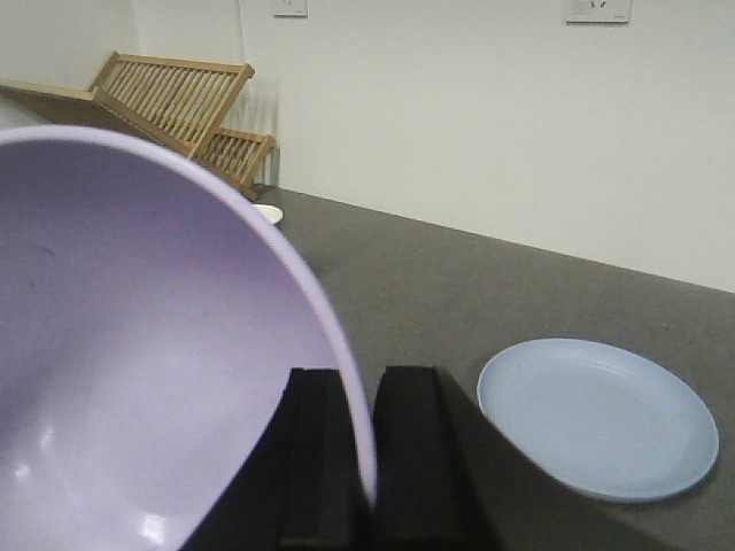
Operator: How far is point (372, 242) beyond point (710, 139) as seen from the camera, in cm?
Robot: The distance from the camera to point (372, 242) exceeds that to point (710, 139) by 23.0 centimetres.
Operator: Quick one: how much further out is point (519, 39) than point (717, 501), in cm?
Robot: The depth of point (519, 39) minus the depth of point (717, 501) comes out to 36.6 centimetres.
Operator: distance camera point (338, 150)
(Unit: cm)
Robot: Point (338, 150) lies at roughly 115.3 centimetres from the camera.
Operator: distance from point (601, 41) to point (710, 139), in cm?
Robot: distance from point (601, 41) to point (710, 139) is roughly 20.0 centimetres
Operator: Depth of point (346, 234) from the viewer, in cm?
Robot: The scene depth at point (346, 234) is 104.3 centimetres.
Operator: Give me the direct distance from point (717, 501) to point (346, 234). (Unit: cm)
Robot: From point (717, 501) to point (346, 234) it is 68.8 centimetres.
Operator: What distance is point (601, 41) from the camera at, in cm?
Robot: The estimated depth of point (601, 41) from the camera is 81.2 centimetres.
